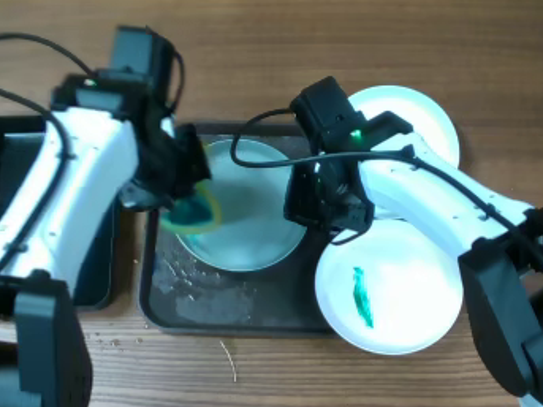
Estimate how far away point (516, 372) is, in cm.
53.1
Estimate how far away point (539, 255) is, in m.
0.56
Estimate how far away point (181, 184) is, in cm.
77.3
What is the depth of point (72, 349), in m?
0.49
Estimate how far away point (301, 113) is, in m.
0.77
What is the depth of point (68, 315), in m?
0.47
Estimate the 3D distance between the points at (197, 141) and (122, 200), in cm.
10.2
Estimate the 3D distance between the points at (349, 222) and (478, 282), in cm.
36.0
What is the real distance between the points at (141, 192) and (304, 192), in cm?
19.0
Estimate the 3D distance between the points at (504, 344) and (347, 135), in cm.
26.8
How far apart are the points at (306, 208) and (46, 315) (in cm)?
44.1
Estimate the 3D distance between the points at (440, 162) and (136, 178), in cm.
30.5
